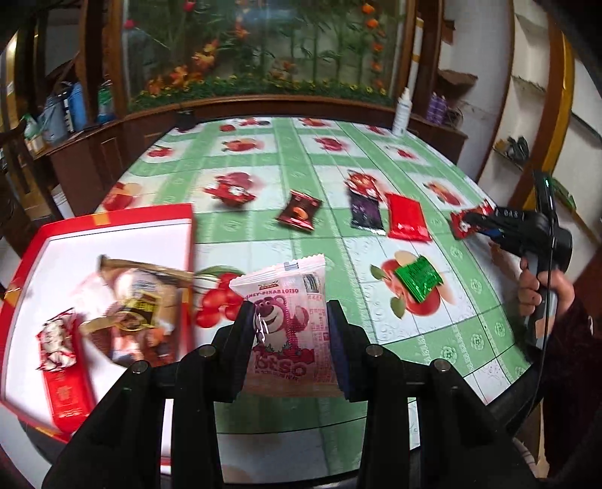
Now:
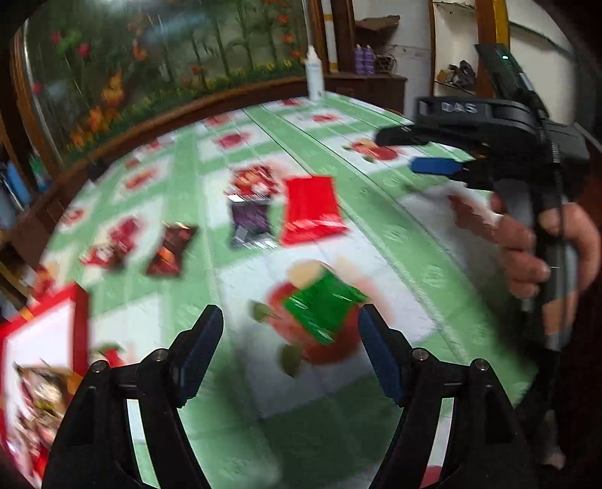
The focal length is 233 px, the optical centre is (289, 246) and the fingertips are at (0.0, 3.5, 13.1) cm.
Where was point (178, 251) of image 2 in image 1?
[310, 214]
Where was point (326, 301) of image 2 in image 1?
[423, 276]
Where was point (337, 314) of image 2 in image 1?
[429, 287]
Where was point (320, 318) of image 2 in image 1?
[419, 286]
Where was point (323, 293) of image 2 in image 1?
[421, 271]
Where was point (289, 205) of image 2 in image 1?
[391, 211]
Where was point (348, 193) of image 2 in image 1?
[428, 218]
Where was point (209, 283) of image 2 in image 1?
[338, 245]
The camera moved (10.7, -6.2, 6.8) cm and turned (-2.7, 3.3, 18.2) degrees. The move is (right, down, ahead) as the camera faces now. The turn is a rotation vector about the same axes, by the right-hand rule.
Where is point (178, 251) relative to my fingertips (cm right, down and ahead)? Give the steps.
In image 1: (310, 214)
Lens distortion: too large to triangulate
Depth by eye ≈ 21.7 cm
Right of the camera ≈ -11.3 cm
Down from the camera ≈ 0.5 cm
Offset = (right, down, depth) − fingertips = (-11.3, 0.5, 21.7) − (0.0, 3.5, 13.1) = (-11.3, -3.0, 8.6) cm
Between the fingers? no
